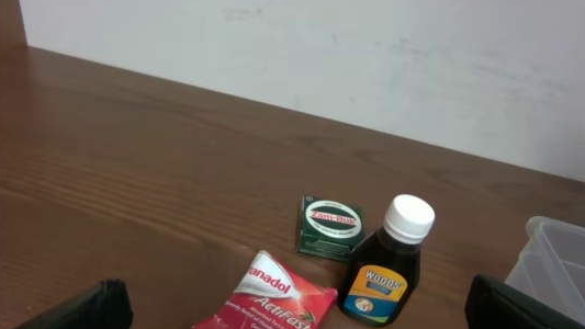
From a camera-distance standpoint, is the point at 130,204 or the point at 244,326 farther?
the point at 130,204

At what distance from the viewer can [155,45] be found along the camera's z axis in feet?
1.98

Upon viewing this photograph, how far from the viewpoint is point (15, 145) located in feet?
1.29

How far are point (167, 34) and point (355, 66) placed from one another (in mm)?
313

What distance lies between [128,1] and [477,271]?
2.050ft

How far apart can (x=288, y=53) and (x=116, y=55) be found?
305 millimetres

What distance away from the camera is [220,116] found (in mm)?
547

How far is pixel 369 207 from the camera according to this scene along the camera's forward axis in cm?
42.4

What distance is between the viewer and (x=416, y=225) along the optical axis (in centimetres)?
23.0

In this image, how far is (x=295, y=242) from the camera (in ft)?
1.15

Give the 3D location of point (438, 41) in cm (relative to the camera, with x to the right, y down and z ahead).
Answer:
(21.8, -18.5, 53.5)

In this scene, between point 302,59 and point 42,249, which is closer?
point 42,249

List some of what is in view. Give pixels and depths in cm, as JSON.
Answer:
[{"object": "red Panadol box", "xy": [265, 314], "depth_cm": 23.2}, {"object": "white cap", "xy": [411, 218], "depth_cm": 23.1}, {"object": "white wall", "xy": [377, 47], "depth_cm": 55.2}, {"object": "small green tin box", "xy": [328, 226], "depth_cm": 33.8}]

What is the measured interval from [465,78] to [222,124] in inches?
15.00

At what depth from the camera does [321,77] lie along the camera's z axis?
0.59m

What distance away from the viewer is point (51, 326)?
0.07 meters

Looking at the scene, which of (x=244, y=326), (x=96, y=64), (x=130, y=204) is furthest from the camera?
(x=96, y=64)

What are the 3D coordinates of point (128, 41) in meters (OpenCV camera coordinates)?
(-0.279, -0.211, 0.606)
